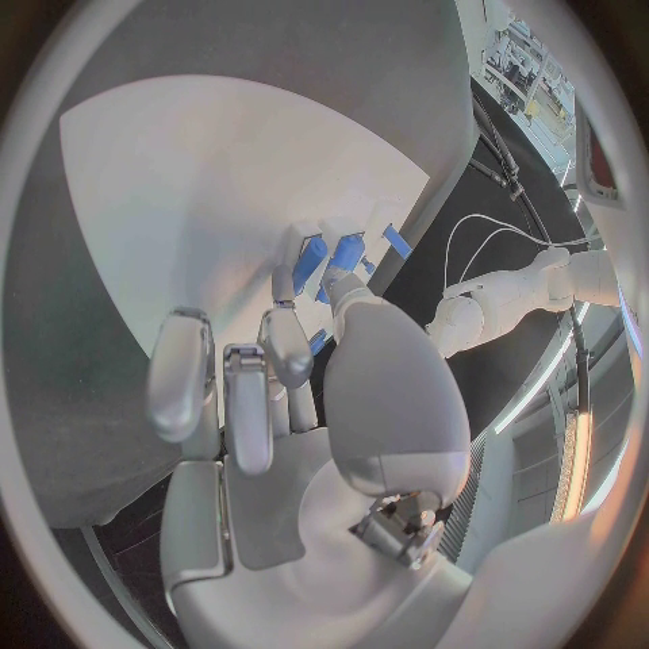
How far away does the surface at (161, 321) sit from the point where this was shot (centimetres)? 8
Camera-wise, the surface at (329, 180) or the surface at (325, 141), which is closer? surface at (325, 141)
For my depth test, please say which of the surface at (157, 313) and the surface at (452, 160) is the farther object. surface at (452, 160)
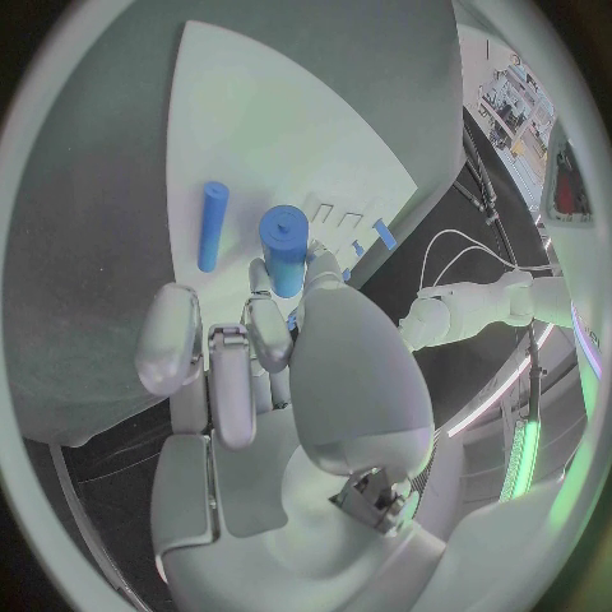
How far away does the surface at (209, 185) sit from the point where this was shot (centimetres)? 8
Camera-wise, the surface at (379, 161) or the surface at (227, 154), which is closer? surface at (227, 154)
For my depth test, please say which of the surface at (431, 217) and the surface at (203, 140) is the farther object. surface at (431, 217)
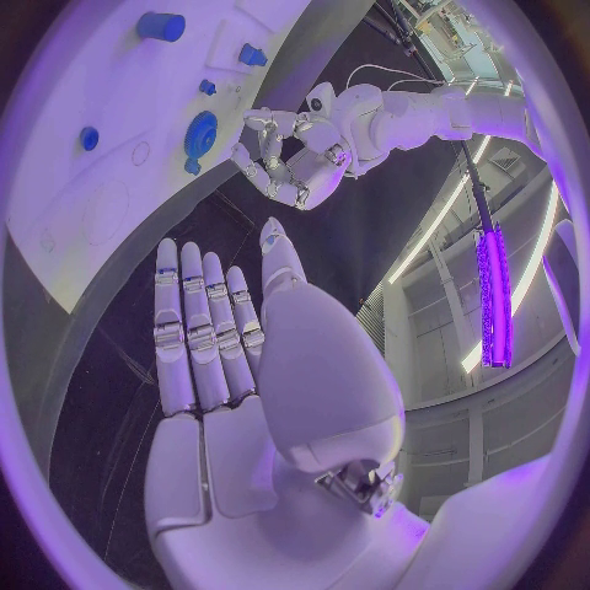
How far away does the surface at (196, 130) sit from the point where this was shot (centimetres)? 16
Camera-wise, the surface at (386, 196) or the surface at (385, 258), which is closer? surface at (386, 196)
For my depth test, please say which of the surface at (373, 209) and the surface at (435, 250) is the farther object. surface at (435, 250)
